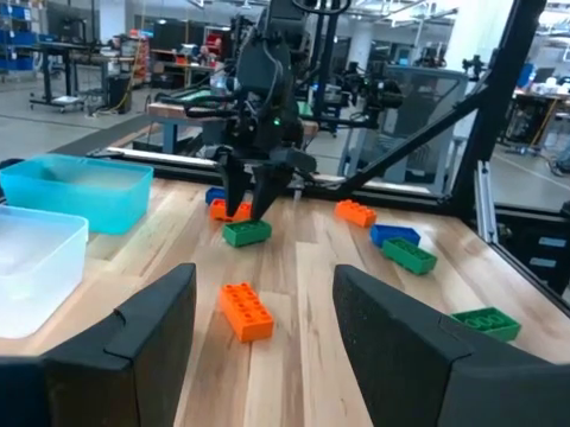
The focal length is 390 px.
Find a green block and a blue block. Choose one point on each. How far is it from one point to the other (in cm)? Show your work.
Green block: pixel (406, 254), depth ≈ 51.4 cm
Blue block: pixel (382, 231), depth ≈ 57.4 cm
Gap across the image ≈ 2.9 cm
Depth gap = 57.4 - 51.4 = 6.0 cm
Straight-line distance = √(gap across the image² + depth gap²) = √(2.9² + 6.0²) = 6.7 cm
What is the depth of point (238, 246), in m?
0.53
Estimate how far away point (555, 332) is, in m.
0.41
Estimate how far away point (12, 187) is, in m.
0.51
